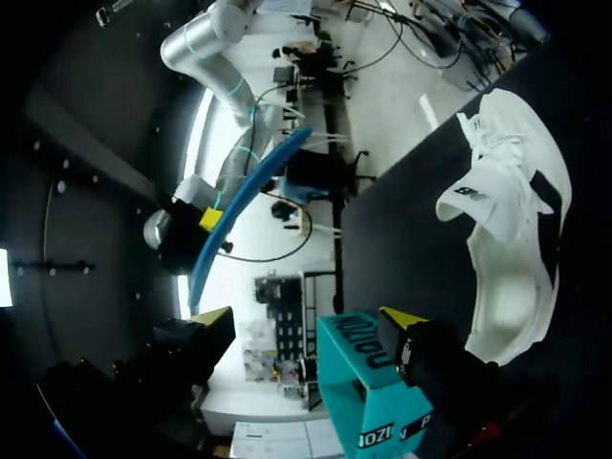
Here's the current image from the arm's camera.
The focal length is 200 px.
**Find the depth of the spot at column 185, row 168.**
Its depth is about 2.575 m.

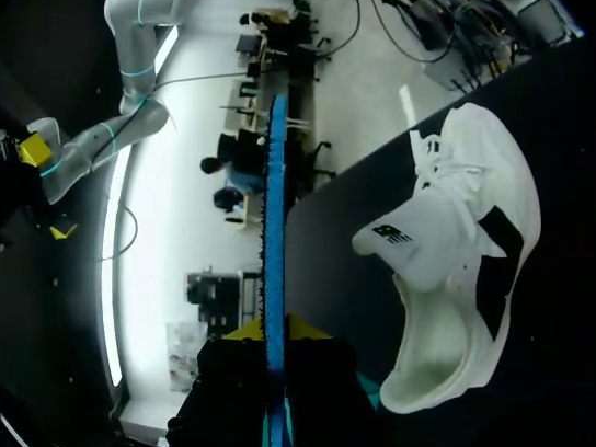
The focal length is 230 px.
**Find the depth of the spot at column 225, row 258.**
Its depth is about 2.937 m.

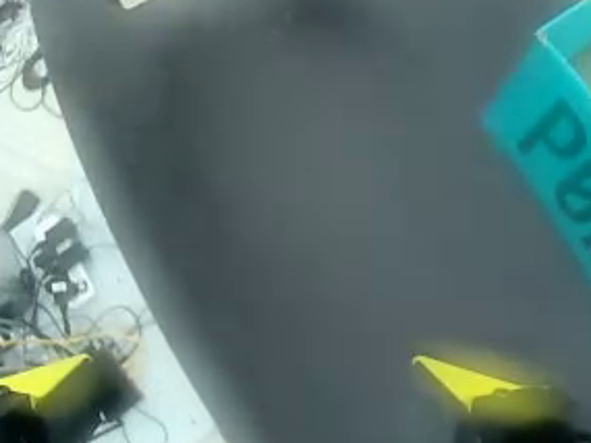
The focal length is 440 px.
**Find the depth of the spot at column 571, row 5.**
Its depth is about 0.488 m.

